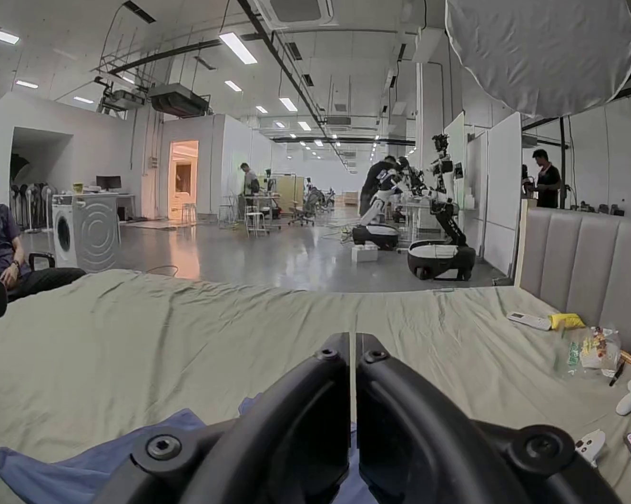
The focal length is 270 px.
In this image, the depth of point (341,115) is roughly 7.32 m.
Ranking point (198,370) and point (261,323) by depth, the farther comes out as point (261,323).
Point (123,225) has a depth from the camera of 6.03 m.
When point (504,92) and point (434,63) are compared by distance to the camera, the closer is point (504,92).
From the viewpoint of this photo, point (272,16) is 2.67 m away.
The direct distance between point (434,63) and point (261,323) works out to 6.81 m.
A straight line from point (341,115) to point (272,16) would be 4.95 m long.
